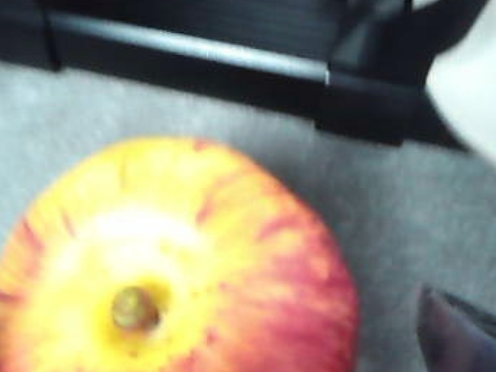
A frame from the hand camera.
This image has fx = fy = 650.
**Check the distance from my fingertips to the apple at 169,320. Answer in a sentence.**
Distance from the claw tips to the apple at 169,320 is estimated at 1.1 in.

